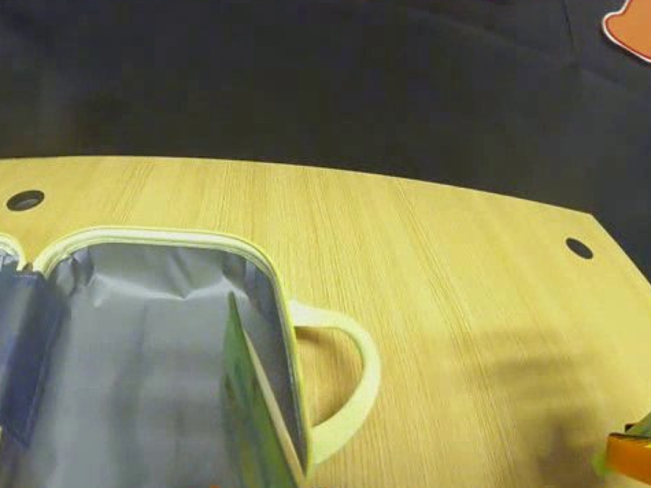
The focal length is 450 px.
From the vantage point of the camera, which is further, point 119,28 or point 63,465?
point 119,28

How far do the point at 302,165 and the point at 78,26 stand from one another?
1.379 ft

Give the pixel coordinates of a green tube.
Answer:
[259,450]

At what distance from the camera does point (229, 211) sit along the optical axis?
0.57 metres

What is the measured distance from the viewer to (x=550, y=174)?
2.384 ft

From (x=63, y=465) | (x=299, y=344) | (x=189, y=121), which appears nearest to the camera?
(x=63, y=465)

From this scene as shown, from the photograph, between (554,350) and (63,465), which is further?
(554,350)

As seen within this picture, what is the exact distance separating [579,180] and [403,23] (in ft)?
1.56

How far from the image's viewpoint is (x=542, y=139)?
0.66 meters

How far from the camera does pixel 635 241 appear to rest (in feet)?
2.86

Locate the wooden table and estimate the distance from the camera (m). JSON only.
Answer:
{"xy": [466, 325], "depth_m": 0.478}

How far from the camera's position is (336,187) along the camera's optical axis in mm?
673

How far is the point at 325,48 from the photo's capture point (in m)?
0.53

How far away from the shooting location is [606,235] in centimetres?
78.6

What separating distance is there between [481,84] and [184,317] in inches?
21.26

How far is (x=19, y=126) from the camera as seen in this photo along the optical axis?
1.816 feet

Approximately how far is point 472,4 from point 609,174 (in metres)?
0.47

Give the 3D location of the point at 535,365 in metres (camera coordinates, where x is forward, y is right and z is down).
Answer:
(0.445, 0.245, 0.146)

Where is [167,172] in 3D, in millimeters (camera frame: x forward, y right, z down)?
(632, -235, -131)

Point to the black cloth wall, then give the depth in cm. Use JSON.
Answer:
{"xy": [277, 78], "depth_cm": 56.3}

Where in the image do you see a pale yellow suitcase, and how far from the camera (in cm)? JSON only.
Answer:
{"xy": [55, 383], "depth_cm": 29.7}
